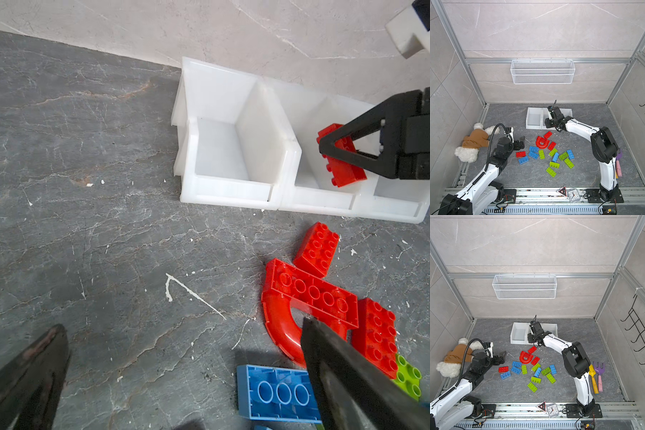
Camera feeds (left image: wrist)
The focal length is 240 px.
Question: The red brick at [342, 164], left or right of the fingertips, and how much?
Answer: 16.7 centimetres to the right.

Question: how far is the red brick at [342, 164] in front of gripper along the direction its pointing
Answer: About 18.4 centimetres.

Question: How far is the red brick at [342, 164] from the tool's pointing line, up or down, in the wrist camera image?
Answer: 0.9 centimetres up.

